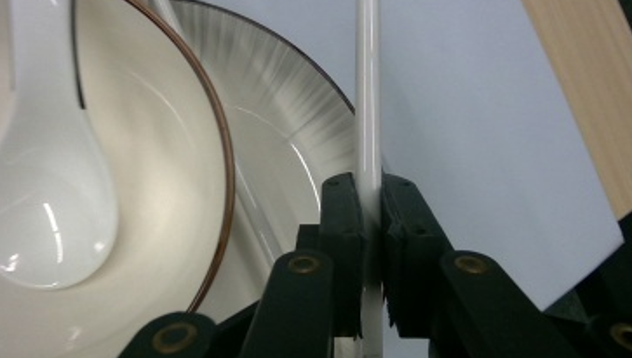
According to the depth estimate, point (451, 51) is 20.0 cm from the camera.
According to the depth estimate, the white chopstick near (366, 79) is 7.8 cm from the camera.
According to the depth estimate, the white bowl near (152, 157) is 14.7 cm from the camera.
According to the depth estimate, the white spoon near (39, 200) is 13.0 cm from the camera.
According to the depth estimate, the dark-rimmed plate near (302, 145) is 16.4 cm from the camera.
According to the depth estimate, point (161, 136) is 14.5 cm from the camera.
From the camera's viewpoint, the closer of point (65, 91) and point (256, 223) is point (65, 91).
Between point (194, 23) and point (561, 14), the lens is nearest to point (194, 23).
